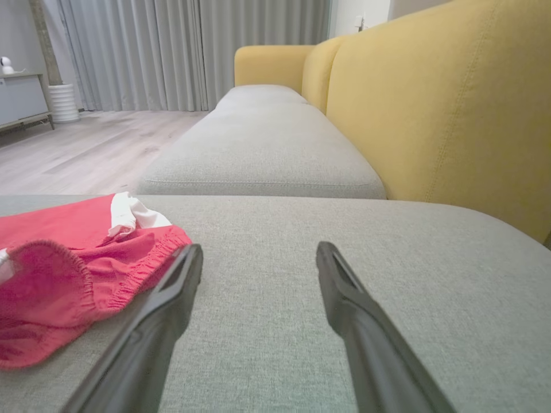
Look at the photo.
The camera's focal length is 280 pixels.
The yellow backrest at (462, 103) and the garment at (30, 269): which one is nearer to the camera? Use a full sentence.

In this photo, of the yellow backrest at (462, 103) and the garment at (30, 269), the one closer to the camera is the garment.

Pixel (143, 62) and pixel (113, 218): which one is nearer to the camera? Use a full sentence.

In this photo, of pixel (143, 62) and pixel (113, 218), the one closer to the camera is pixel (113, 218).

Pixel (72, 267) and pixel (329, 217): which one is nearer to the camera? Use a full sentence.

In this photo, of pixel (72, 267) and pixel (329, 217), the one closer to the camera is pixel (72, 267).

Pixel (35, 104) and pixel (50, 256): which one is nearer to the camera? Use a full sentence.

In this photo, of pixel (35, 104) and pixel (50, 256), the one closer to the camera is pixel (50, 256).

